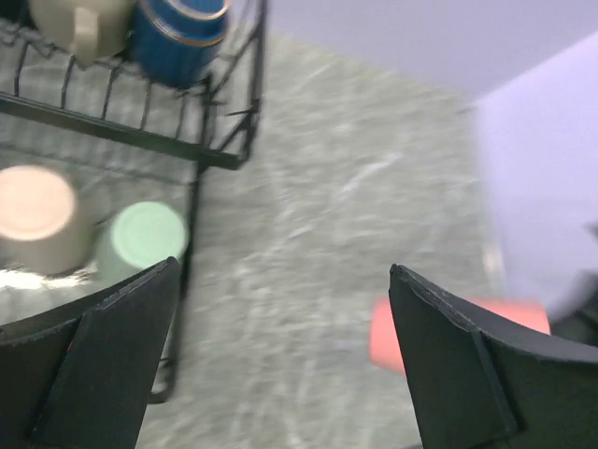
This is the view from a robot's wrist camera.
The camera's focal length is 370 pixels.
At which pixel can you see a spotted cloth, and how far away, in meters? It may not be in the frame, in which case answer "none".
none

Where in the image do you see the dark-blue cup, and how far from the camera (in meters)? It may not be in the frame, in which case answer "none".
(177, 37), 0.250 meters

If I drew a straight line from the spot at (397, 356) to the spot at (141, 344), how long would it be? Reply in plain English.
Just about 0.233 meters.

